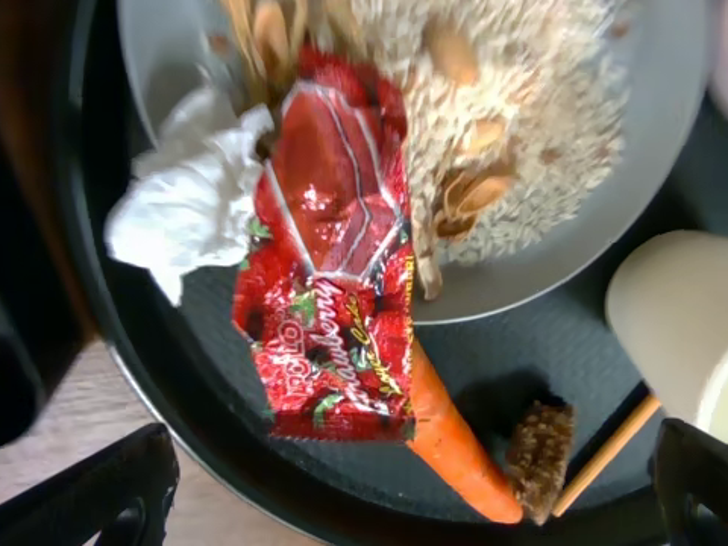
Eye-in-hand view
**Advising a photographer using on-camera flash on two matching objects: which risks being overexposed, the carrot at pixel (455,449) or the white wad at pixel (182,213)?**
the white wad

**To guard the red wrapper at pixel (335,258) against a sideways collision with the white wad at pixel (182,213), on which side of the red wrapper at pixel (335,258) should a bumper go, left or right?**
left

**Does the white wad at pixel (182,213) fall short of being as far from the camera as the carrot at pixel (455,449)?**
yes

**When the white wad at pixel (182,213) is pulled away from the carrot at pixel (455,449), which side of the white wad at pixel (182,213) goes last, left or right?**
right

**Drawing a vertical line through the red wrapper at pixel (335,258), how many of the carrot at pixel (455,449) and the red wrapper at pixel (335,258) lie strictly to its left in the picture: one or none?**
none

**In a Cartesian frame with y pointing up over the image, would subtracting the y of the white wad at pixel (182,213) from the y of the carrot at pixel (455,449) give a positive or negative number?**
negative

